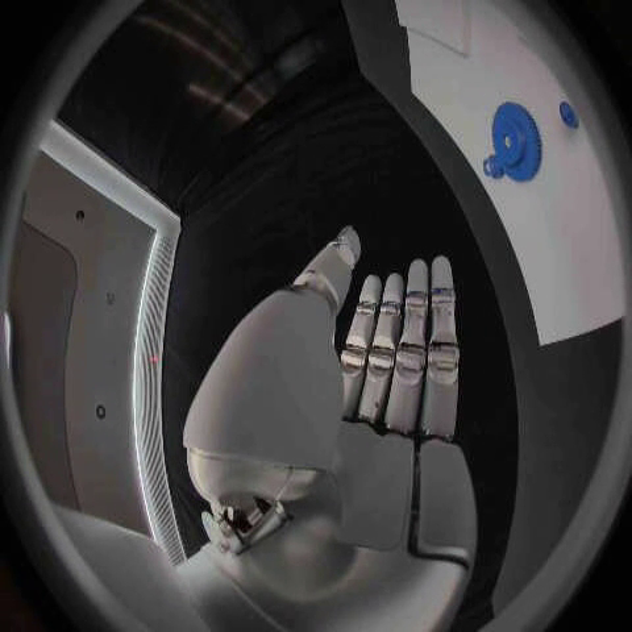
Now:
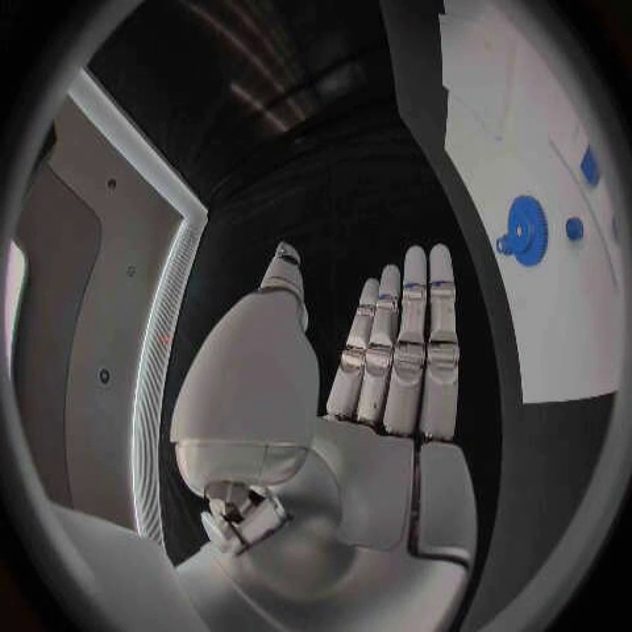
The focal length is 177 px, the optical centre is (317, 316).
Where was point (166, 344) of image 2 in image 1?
[156, 362]
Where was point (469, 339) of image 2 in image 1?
[463, 294]
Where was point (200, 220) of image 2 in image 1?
[174, 229]
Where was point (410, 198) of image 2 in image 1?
[383, 160]
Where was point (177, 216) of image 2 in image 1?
[149, 231]
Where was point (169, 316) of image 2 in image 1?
[155, 334]
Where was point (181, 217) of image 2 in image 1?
[153, 231]
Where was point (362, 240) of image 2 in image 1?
[338, 212]
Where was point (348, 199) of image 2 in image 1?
[319, 174]
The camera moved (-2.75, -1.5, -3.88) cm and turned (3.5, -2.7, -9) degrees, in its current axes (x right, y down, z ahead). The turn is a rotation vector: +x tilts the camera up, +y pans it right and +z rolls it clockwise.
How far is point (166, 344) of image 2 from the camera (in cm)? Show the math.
Match in image 1: (156, 362)
Lens distortion: too large to triangulate
Depth ≈ 109.0 cm
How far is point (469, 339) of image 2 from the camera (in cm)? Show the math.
Match in image 1: (463, 294)
Lens distortion: too large to triangulate
Depth ≈ 44.1 cm
